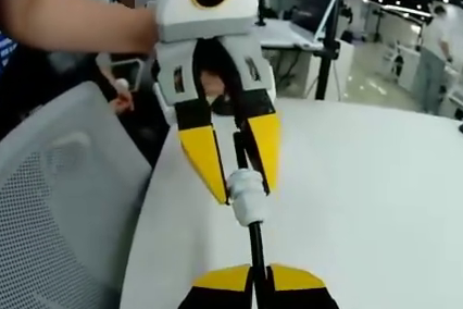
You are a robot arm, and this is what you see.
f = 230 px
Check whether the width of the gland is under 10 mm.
no
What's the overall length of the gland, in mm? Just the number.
31
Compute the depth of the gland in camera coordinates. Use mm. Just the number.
127
